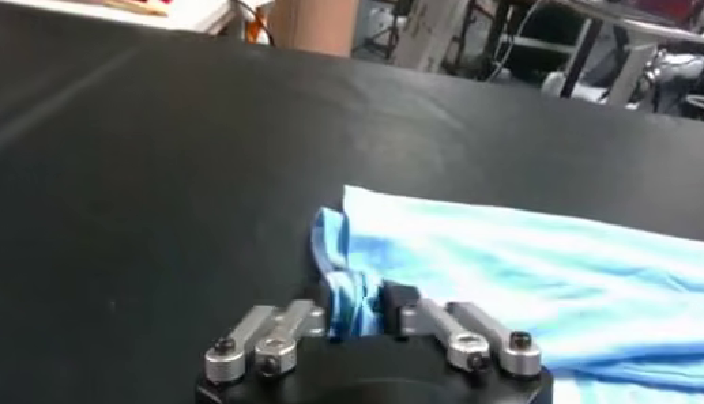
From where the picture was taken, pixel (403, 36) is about 298.5 centimetres away.
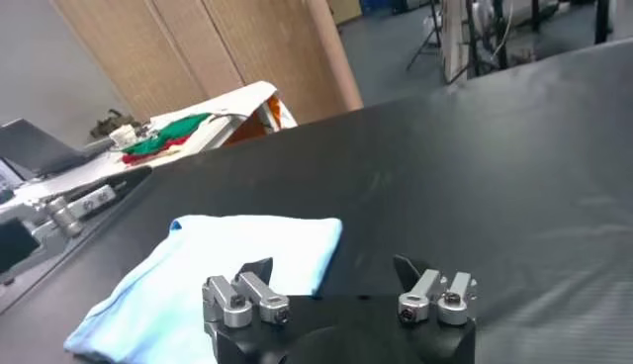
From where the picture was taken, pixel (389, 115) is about 55.4 centimetres away.
